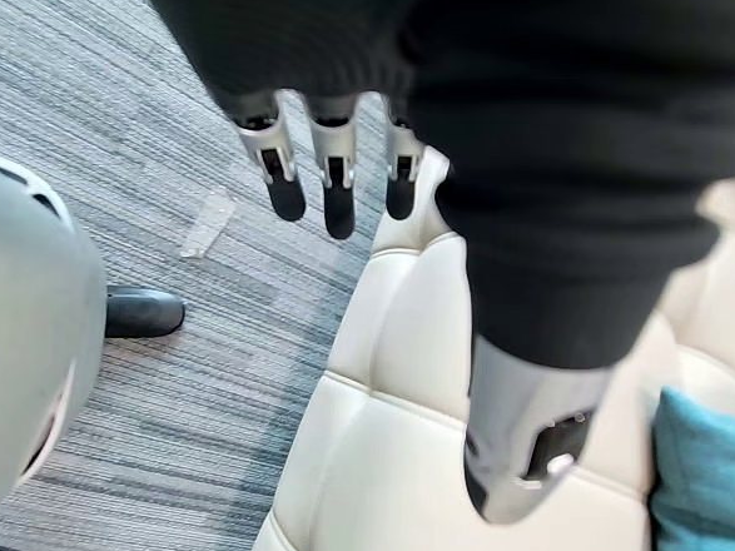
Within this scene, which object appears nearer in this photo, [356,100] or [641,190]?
[641,190]

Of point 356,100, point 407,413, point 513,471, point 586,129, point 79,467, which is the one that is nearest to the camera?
point 586,129

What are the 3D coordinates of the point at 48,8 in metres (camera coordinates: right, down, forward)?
(-0.430, -0.359, 0.542)

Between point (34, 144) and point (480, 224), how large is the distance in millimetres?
658

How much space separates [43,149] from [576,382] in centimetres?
66.9

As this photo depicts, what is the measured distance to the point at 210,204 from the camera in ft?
1.963

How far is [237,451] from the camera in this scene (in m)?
0.568

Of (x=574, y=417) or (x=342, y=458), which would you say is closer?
(x=574, y=417)

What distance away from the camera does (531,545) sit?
11.34 inches

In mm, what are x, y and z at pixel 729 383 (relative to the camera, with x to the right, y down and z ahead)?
(473, 141, 475)

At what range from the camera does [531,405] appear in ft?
0.213

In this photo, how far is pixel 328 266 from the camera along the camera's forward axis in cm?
67.0

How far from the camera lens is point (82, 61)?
1.810 feet

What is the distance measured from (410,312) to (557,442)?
37.0cm

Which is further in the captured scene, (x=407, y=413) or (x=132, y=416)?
(x=132, y=416)

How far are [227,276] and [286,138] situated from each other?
0.490m

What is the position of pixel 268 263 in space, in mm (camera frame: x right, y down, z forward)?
(-159, -19, 625)

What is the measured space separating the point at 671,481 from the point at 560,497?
0.507 ft

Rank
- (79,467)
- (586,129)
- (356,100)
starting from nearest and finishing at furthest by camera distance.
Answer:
(586,129), (356,100), (79,467)

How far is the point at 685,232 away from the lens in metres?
0.049

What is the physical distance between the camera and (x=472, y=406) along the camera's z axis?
0.252 feet

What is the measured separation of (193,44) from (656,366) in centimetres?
49.2

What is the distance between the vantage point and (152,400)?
53.0 cm
